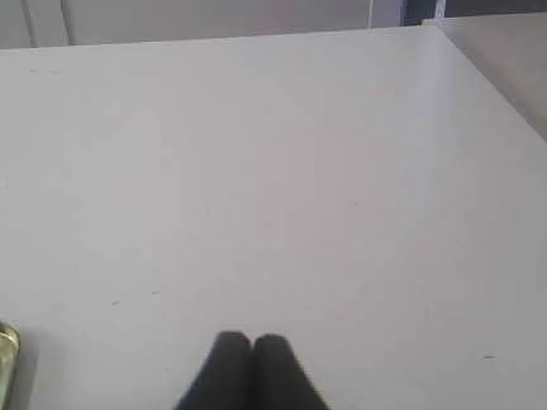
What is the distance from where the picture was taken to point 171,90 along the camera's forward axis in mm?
612

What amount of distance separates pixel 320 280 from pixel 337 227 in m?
0.056

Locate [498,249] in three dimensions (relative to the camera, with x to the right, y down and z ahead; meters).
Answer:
(0.143, 0.029, 0.405)

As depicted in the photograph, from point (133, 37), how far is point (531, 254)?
0.666 meters

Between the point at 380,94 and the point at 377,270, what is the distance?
0.249 meters

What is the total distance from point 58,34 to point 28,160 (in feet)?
1.423

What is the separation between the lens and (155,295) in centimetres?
37.8

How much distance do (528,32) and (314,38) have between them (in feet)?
0.790

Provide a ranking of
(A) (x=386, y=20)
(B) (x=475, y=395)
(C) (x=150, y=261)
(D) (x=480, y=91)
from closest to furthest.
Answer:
(B) (x=475, y=395) → (C) (x=150, y=261) → (D) (x=480, y=91) → (A) (x=386, y=20)

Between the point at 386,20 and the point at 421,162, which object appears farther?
the point at 386,20

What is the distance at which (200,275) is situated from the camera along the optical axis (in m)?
0.391

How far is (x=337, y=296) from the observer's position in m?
0.373

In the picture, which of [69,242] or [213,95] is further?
[213,95]

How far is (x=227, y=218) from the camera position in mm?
440

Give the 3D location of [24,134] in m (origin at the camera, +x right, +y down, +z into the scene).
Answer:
(-0.219, -0.062, 0.546)

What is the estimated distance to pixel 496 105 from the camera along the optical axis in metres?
0.566

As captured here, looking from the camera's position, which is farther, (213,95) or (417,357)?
(213,95)

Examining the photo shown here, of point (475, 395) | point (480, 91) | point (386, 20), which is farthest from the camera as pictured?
point (386, 20)

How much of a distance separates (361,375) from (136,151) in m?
0.282

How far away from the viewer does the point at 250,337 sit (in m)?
0.103

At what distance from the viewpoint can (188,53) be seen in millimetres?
686

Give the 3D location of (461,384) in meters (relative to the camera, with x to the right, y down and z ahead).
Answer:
(0.095, 0.091, 0.321)

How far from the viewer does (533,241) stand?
0.411 meters
